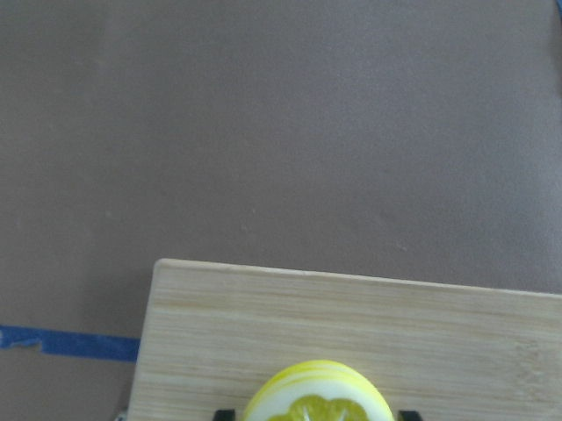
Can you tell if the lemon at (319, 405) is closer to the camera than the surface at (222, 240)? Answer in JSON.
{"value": true}
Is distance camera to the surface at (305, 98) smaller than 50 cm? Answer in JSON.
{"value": true}
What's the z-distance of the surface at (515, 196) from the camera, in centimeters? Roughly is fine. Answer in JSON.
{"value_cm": 20}
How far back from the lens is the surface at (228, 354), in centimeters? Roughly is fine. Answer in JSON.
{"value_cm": 16}
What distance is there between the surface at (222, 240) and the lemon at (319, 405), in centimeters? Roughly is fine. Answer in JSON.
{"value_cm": 9}
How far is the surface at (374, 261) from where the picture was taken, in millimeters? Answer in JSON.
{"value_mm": 191}
